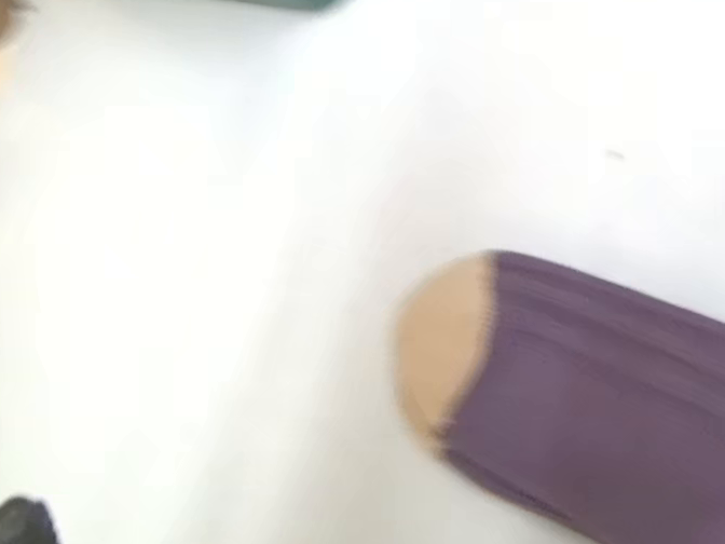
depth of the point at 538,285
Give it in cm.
27.2 centimeters.

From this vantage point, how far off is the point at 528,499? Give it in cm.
26.7 centimeters.

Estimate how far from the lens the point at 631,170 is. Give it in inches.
10.5 inches.

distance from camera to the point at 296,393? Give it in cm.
34.2 centimeters.

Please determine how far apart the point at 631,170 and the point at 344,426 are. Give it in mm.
156 millimeters.

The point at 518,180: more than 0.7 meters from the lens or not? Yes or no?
No.

